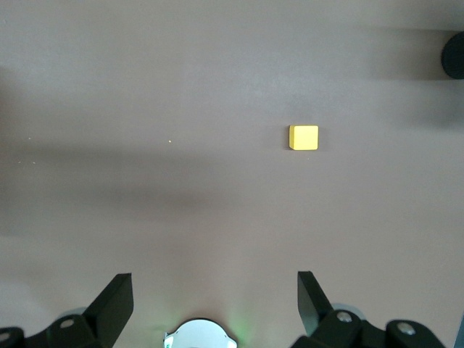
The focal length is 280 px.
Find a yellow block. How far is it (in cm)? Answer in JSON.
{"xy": [303, 135], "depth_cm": 58.5}
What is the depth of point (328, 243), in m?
0.683
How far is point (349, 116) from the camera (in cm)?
61.9
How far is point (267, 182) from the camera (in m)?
0.650
